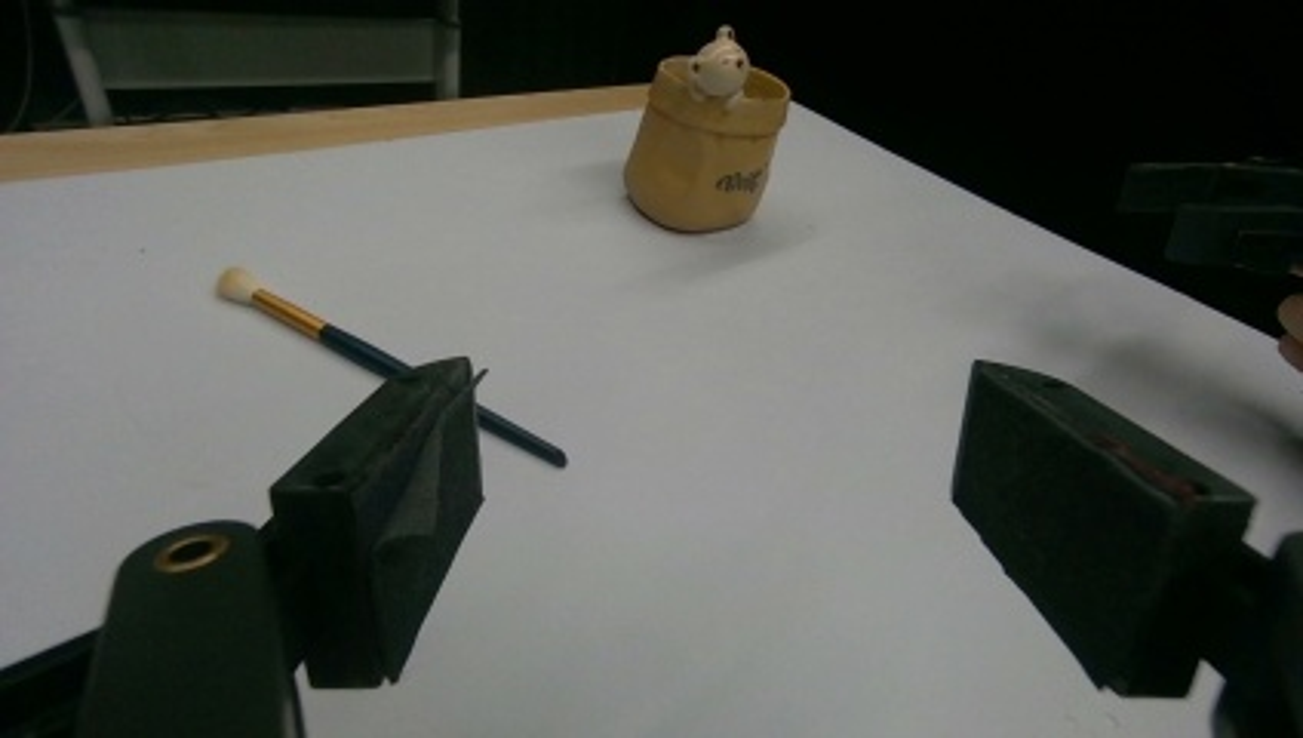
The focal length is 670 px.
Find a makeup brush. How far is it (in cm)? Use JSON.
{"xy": [241, 287], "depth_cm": 26.5}
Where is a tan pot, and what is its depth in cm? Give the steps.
Location: (702, 146)
Opposite edges: (639, 127), (769, 164)
Span in pixels = √((769 − 639)² + (164 − 127)²) = 135 px
Real span ≈ 7.6 cm
Depth = focal length × real span / span in pixels = 670 × 7.6 / 135 = 37.7 cm
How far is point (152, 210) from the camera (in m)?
0.302
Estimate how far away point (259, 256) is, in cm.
29.2
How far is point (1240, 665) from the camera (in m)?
0.062
